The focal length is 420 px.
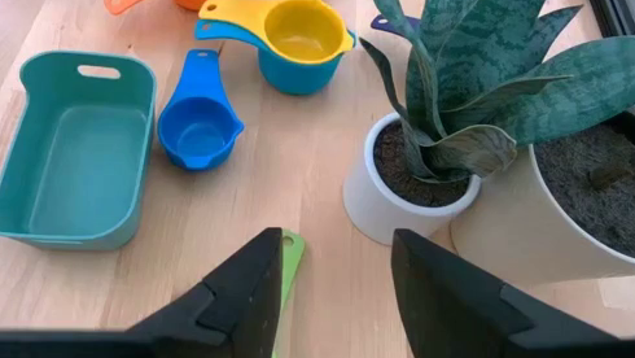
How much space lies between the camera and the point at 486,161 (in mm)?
239

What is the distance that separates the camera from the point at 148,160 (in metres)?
0.332

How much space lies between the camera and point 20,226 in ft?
1.001

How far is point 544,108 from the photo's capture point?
248 millimetres

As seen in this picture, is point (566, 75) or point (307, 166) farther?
point (307, 166)

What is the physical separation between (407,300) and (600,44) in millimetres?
224

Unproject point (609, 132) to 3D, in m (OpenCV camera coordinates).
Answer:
(0.222, -0.035, 0.326)

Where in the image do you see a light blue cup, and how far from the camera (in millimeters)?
(298,66), 384 millimeters

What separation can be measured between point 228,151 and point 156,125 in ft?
0.253

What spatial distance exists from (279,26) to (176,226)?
21.5cm

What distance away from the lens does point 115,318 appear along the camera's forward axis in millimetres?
299

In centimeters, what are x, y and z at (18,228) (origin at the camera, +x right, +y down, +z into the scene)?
(-22.7, 3.8, 30.3)

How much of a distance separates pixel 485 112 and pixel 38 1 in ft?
1.478

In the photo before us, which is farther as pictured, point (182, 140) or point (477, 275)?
point (182, 140)

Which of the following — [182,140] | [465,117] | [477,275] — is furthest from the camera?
[182,140]

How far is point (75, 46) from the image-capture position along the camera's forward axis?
403 millimetres

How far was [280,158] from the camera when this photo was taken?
39.2 centimetres

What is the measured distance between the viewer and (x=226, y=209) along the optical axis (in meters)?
0.357
